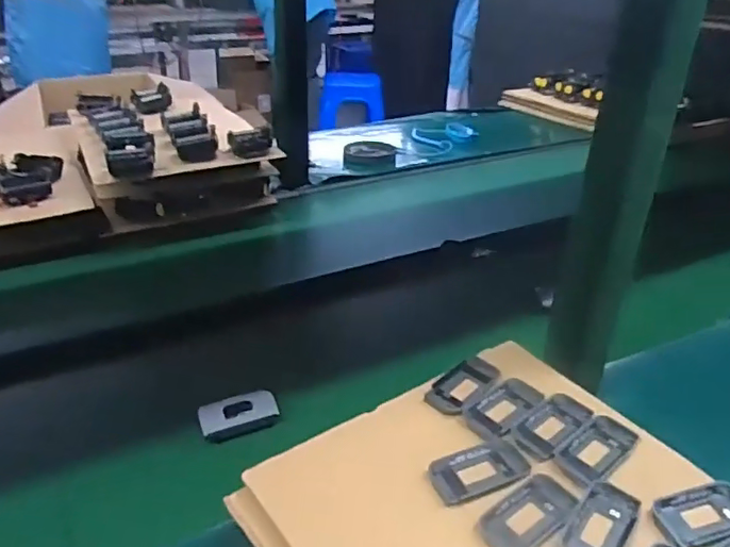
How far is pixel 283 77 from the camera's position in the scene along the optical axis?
1020mm

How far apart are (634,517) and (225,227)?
816 millimetres

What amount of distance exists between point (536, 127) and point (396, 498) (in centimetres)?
145.0

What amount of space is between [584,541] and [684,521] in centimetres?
8.0

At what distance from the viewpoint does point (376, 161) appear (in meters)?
1.314

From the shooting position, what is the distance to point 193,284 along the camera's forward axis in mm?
1048

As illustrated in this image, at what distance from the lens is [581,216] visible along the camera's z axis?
536 millimetres

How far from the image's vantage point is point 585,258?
544 millimetres

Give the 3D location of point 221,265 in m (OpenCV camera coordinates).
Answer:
(-0.249, -0.014, 1.079)

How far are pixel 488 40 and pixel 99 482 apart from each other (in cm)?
217.5

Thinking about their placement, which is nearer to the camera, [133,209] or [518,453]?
[518,453]

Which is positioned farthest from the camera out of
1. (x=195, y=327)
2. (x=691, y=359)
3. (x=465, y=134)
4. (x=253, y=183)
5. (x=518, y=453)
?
(x=465, y=134)

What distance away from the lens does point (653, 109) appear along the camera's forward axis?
47.1 cm

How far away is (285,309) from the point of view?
833mm

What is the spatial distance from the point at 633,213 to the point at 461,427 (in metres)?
0.225

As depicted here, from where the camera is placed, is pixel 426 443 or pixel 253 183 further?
pixel 253 183

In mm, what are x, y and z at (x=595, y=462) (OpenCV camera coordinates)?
(181, 148, 487)

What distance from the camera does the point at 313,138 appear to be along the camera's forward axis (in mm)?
1431

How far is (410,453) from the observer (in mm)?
487

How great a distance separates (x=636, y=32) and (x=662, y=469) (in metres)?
0.334

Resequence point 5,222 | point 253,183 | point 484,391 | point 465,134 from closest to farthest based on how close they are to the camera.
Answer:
1. point 484,391
2. point 5,222
3. point 253,183
4. point 465,134

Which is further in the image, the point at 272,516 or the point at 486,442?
the point at 486,442

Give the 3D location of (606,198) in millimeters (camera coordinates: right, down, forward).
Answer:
(198, -61, 508)
